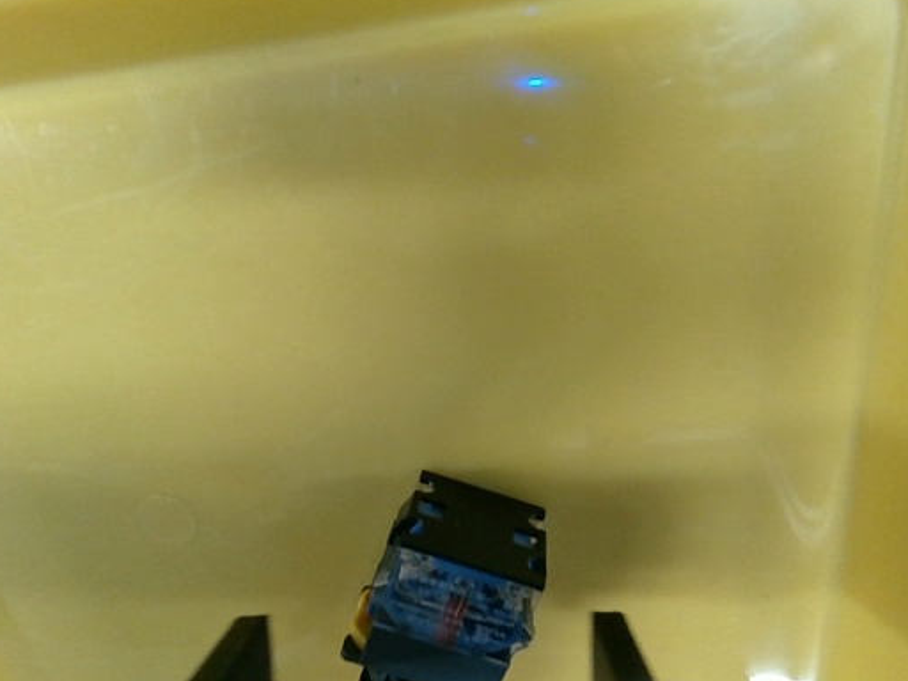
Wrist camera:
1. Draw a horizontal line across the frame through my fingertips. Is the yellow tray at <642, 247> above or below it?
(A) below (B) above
B
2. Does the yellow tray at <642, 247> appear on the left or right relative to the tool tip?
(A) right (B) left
A
